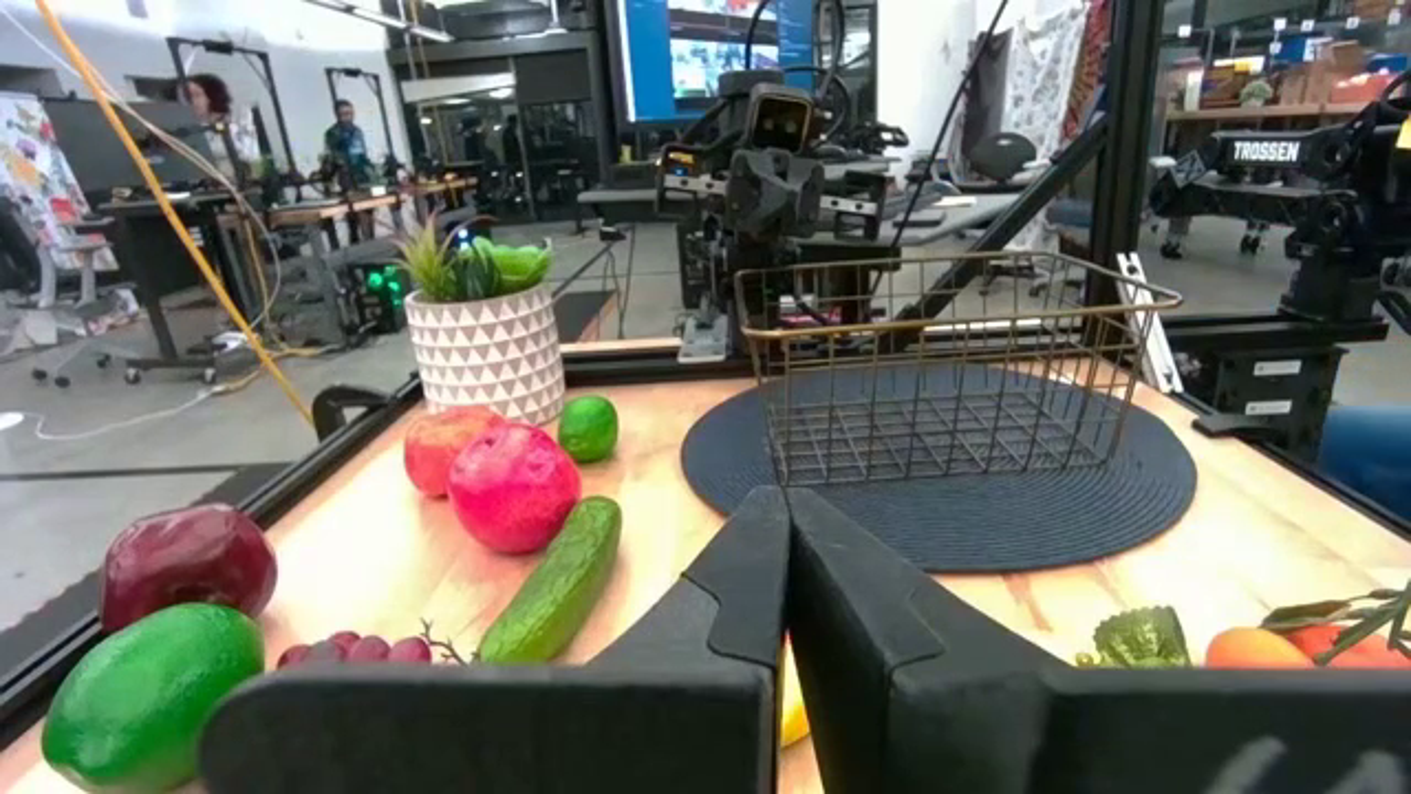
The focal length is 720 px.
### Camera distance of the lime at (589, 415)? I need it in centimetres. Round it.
57 centimetres

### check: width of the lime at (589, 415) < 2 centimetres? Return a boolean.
False

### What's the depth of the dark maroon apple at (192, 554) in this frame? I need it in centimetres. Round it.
36 centimetres

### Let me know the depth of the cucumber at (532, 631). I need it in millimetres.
335 millimetres

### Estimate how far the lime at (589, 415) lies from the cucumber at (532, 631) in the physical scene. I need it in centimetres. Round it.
25 centimetres

